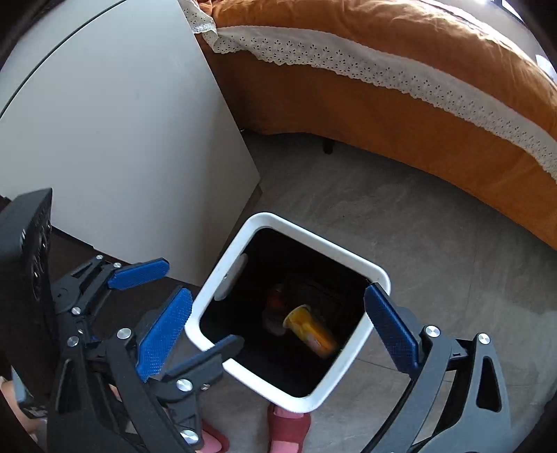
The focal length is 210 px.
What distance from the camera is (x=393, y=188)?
574 mm

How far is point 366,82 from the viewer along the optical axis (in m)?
0.30

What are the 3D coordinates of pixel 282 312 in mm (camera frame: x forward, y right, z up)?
(452, 11, -187)

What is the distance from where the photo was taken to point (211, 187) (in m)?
0.40

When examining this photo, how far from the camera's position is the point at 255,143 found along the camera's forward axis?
0.75 metres

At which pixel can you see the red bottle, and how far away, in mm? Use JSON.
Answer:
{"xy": [274, 299], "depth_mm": 467}

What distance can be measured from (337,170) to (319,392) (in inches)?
23.44

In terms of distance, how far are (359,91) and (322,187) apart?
32.5cm

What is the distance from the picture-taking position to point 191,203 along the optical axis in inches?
14.48

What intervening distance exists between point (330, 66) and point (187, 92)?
0.26 metres

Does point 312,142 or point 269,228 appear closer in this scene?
point 269,228

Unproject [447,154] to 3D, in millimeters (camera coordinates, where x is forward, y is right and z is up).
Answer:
(344, 381, 166)

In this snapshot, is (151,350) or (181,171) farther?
(181,171)

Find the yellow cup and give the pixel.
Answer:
[309, 329]

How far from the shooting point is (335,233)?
1.852 ft

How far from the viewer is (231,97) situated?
19.30 inches

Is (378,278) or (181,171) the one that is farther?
(181,171)

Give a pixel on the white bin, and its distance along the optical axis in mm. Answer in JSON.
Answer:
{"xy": [377, 274], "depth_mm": 228}

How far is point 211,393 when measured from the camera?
45.0 centimetres

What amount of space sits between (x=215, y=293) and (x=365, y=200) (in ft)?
1.60
